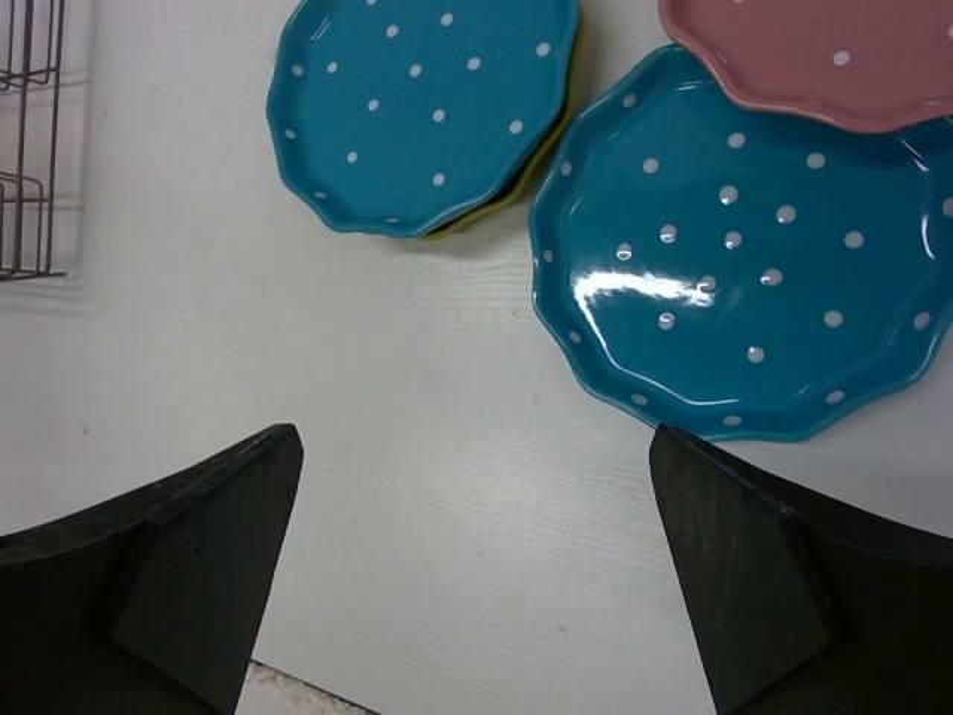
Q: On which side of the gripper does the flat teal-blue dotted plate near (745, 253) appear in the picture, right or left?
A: right
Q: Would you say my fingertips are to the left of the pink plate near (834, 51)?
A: Yes.
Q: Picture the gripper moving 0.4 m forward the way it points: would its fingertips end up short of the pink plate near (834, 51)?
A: No.
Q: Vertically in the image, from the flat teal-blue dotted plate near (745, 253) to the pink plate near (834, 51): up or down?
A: up
